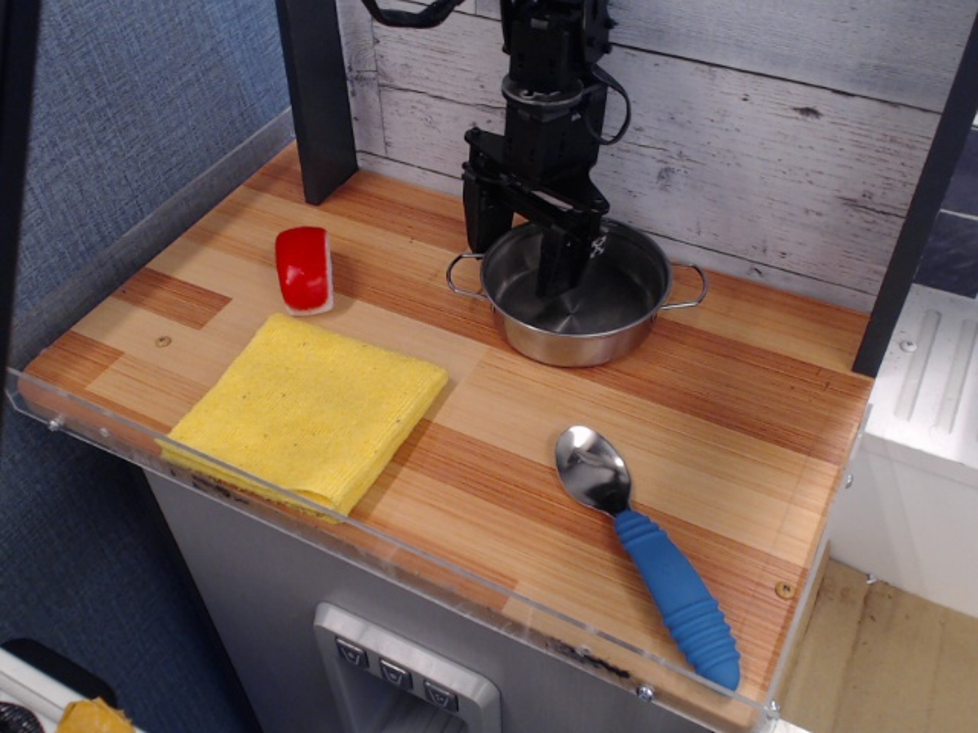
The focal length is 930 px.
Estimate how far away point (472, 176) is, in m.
0.504
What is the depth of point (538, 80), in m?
0.442
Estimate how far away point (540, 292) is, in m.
0.501
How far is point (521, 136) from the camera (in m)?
0.464
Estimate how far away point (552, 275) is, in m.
0.485
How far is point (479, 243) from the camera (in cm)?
53.1
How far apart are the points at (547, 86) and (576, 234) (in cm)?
7.4
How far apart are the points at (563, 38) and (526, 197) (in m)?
0.092
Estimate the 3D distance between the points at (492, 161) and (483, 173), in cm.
0.8
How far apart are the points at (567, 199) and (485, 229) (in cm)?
7.8
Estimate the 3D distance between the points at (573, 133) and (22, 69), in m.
0.339
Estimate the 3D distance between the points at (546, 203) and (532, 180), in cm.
2.2
